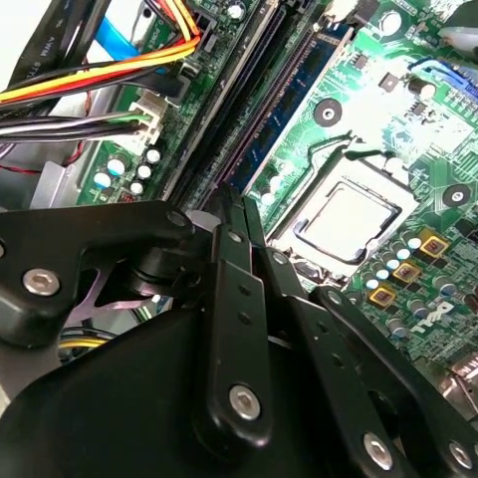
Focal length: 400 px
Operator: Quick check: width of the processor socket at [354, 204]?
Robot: Roughly 5.5 cm.
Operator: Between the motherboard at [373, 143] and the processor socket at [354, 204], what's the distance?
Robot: 2.8 cm
